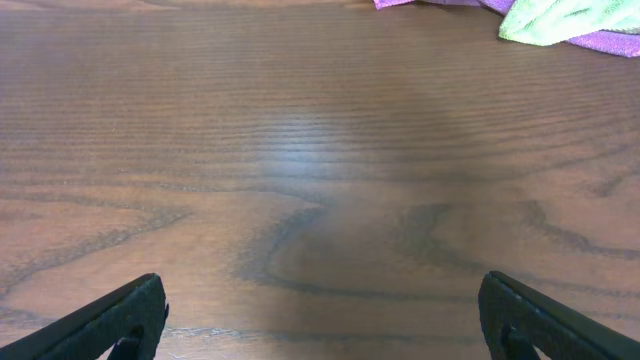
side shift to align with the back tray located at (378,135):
Not in view.
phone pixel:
Phone not visible.
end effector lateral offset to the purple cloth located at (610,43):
Right by 22.9 centimeters.
